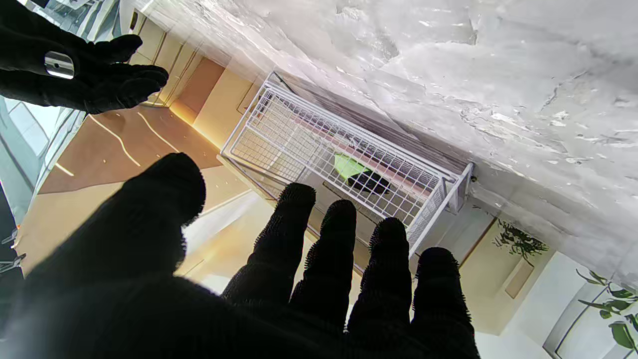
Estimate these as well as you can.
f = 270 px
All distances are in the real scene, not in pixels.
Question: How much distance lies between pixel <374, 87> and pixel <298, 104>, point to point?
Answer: 0.183 meters.

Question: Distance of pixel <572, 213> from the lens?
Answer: 0.258 meters.

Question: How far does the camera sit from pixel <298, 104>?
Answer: 0.433 meters.

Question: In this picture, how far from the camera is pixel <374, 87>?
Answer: 0.273 meters.

